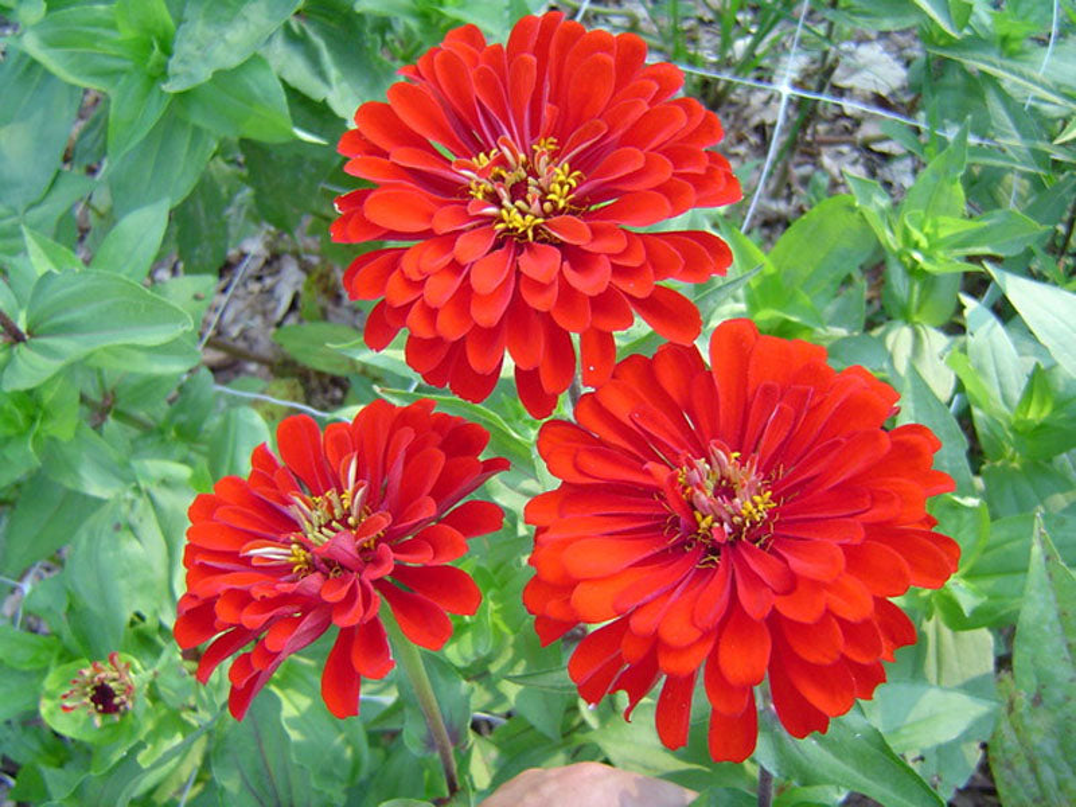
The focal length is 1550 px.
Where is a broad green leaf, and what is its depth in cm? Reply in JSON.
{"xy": [109, 580], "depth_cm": 41.4}
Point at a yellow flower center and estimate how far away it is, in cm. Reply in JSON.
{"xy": [522, 187], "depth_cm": 32.9}
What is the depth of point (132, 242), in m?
0.423
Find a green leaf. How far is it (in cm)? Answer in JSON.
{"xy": [482, 417], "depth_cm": 35.1}
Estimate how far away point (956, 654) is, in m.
0.389
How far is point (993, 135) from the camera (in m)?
0.459
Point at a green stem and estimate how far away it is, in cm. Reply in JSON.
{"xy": [424, 697], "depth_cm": 34.1}
